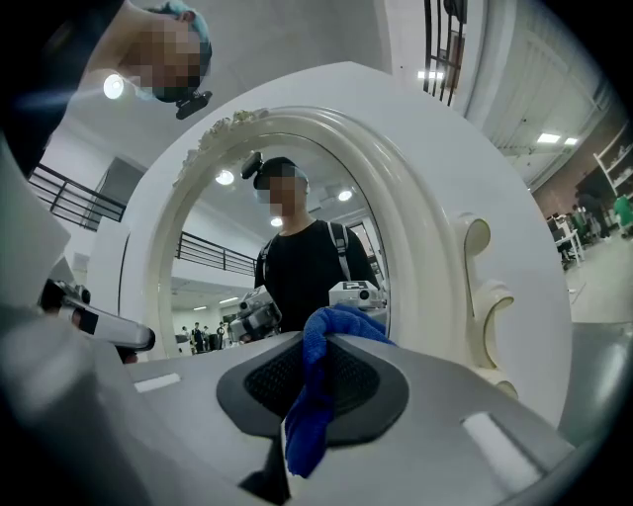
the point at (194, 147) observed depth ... 10.5 inches
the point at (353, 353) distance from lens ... 2.8 inches
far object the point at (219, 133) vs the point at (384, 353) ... the point at (219, 133)
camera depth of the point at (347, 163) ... 6.6 inches
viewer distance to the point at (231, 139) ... 10.5 inches
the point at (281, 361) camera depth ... 2.8 inches
